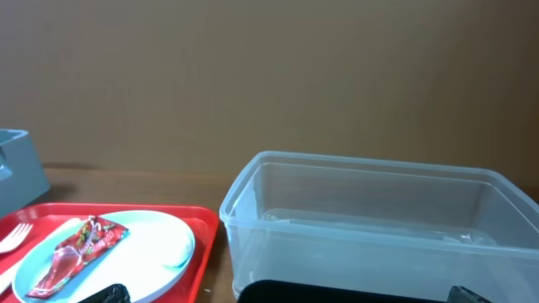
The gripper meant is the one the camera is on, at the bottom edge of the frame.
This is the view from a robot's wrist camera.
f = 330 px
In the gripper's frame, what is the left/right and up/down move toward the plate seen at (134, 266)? Left 18.0 centimetres; down 17.7 centimetres.
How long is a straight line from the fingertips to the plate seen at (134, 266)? 34.2 centimetres.
